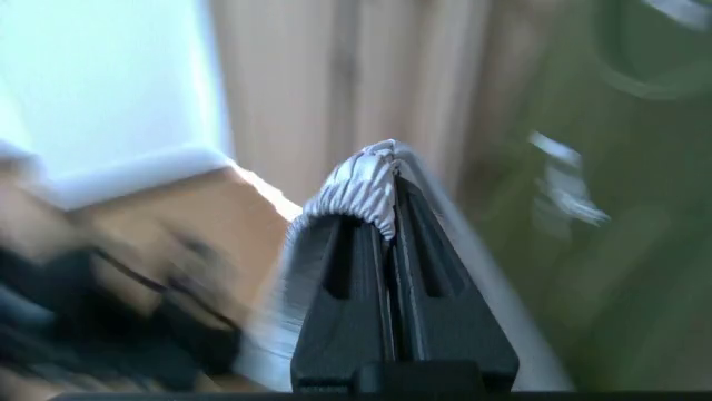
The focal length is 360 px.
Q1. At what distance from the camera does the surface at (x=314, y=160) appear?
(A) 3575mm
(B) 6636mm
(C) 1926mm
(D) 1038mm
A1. D

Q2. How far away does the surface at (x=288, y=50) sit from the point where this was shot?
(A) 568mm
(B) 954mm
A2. B

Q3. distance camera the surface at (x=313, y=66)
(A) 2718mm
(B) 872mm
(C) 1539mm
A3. B

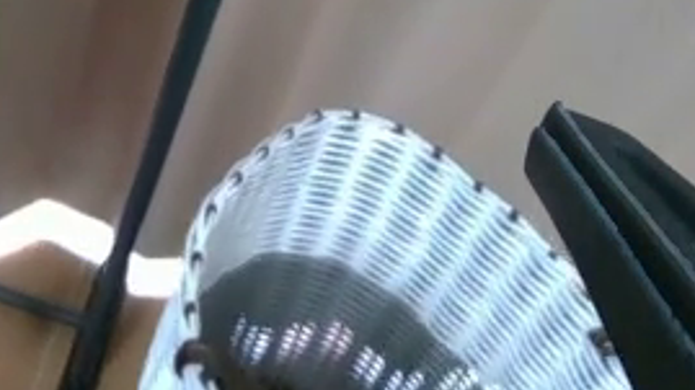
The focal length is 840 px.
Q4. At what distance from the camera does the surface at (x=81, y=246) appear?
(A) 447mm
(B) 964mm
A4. B

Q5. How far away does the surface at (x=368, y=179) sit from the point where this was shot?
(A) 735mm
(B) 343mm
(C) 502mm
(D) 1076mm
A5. A

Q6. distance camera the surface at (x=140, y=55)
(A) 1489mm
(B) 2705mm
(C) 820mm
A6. C

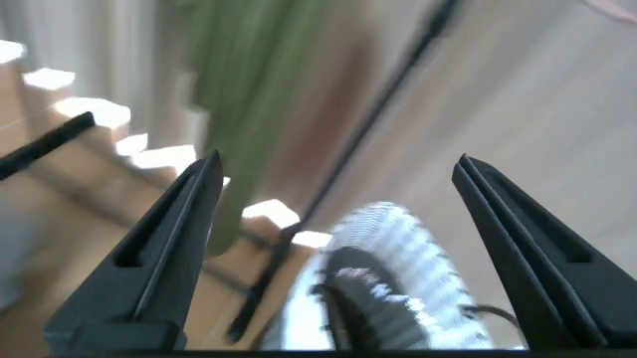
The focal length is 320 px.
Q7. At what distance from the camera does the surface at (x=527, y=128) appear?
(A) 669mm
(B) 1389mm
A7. A

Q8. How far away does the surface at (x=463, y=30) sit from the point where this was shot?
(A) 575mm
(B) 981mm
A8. A

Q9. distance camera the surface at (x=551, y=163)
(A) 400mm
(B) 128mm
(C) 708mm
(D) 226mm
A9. C

